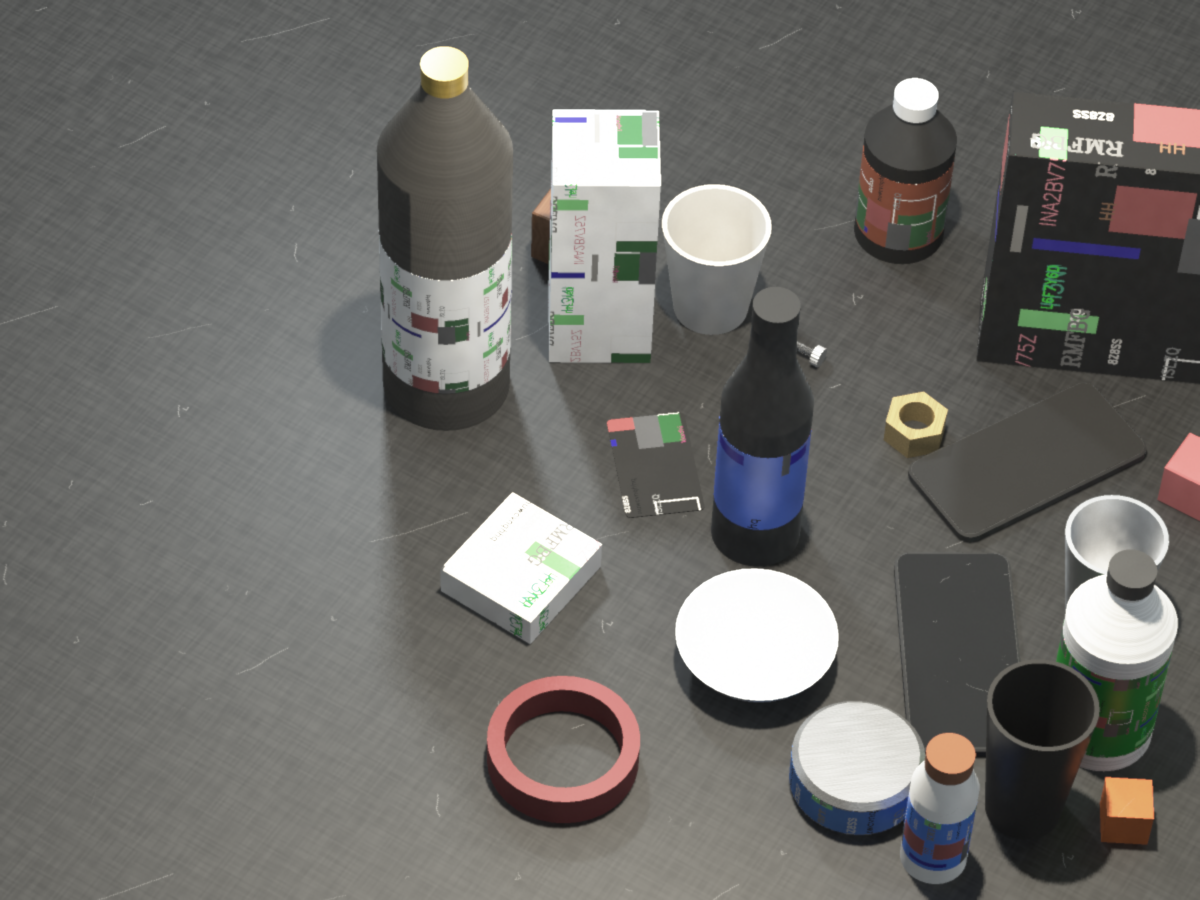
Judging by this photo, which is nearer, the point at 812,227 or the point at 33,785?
the point at 33,785

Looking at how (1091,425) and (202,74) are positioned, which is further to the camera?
(202,74)

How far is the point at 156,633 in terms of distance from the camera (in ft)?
8.315

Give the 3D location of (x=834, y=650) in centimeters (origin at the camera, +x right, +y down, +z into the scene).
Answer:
(15.2, 13.0, 250.5)

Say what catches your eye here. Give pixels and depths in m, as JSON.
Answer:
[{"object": "bottle", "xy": [905, 177], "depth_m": 2.687}, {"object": "cup", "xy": [714, 255], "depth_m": 2.724}]

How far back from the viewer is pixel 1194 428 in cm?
266.8

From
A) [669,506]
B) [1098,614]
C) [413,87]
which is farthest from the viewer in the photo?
[413,87]

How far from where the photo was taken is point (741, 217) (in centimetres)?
269.2

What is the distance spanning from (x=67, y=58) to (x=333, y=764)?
0.667 meters

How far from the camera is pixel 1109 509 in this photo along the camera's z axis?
252.7cm

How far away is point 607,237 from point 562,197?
0.050 meters

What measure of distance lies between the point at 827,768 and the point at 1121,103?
49.5 cm

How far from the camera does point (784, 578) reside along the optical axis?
8.337ft

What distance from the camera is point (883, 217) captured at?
8.940 feet

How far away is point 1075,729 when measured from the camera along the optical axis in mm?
2416

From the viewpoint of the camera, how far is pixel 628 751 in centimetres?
245.6

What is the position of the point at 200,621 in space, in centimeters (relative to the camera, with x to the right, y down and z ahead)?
(-26.3, 11.3, 254.1)

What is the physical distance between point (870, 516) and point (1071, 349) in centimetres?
19.6
